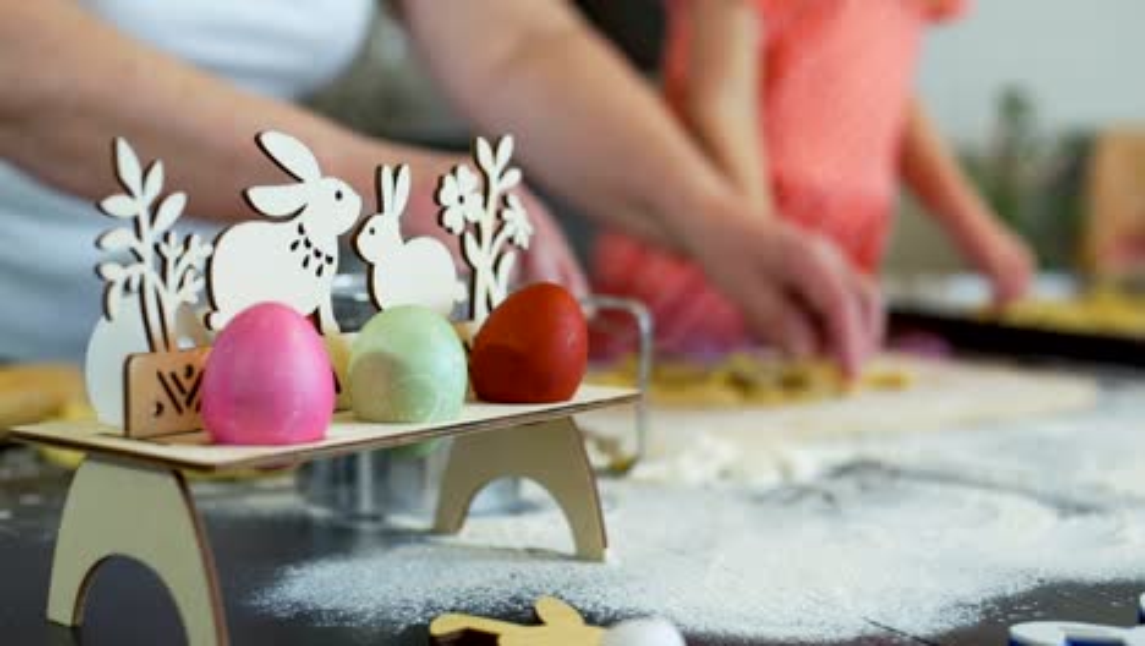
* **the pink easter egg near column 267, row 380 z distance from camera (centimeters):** 81.8
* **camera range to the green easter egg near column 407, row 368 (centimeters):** 86.3
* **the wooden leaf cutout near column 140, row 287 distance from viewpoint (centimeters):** 84.1
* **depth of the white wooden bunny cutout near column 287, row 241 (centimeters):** 87.8
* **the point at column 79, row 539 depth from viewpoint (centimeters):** 85.7
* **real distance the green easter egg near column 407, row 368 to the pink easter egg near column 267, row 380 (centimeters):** 6.7
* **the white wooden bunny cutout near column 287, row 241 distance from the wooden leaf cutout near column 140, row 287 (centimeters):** 6.7
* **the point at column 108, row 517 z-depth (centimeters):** 84.2
